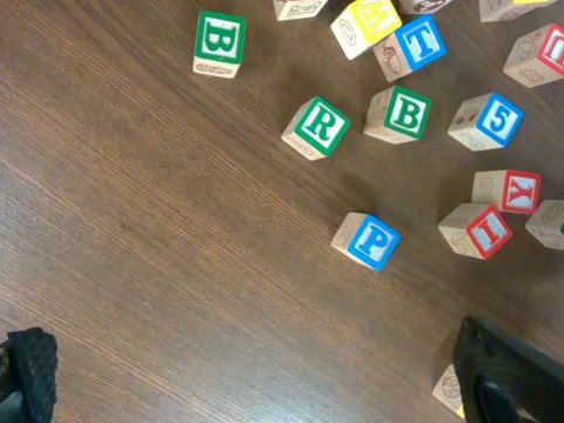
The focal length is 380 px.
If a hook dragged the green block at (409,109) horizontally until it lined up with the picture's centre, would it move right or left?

left

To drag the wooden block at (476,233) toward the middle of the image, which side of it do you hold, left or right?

left

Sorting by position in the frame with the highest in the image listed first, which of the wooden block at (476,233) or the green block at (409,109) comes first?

the green block

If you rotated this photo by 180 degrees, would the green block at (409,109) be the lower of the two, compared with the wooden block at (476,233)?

yes

